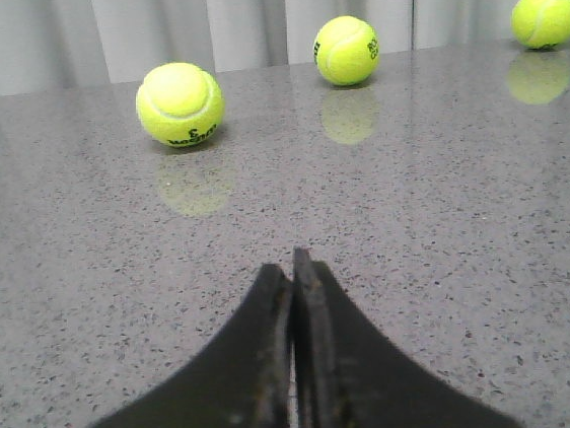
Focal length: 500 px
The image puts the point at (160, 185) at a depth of 36 cm.
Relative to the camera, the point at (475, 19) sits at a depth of 62 cm.
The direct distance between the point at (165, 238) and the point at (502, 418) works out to 25 cm.
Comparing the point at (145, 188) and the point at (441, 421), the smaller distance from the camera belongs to the point at (441, 421).
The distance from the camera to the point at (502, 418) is 6 cm.
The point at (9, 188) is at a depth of 39 cm.
